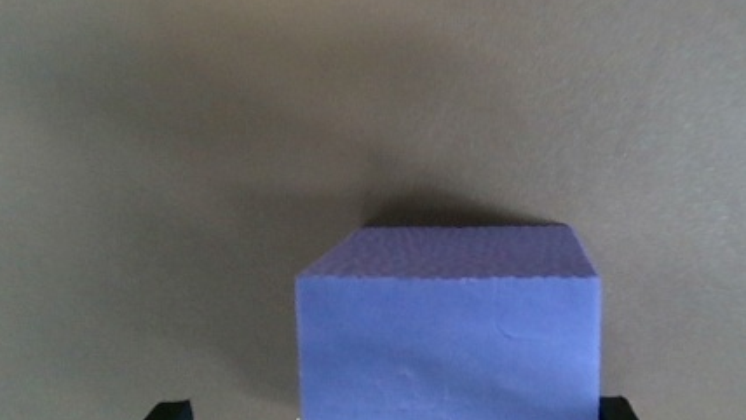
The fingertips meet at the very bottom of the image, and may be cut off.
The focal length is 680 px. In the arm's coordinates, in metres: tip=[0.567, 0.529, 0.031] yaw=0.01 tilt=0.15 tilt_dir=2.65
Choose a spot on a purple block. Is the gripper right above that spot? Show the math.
Purple block: at (448, 399)
Where the gripper would land: (393, 410)
Offset right in the picture ~ 0.016 m
Offset up in the picture ~ 0.015 m
Picture right, in the arm's axes = (cos(yaw), sin(yaw)) = (cos(0.01), sin(0.01)) = (1.000, 0.010)
Picture up, in the arm's axes = (-sin(yaw), cos(yaw)) = (-0.010, 1.000)
Move = offset right * picture right + offset up * picture up = 0.016 * (1.000, 0.010) + 0.015 * (-0.010, 1.000) = (0.016, 0.015) m
New position = tip + move = (0.567, 0.529) + (0.016, 0.015) = (0.583, 0.544) m
Length of the move = sqrt(0.016**2 + 0.015**2) = 0.022 m
Lined up (within 0.02 m)? 0.022 >= 0.02, so no
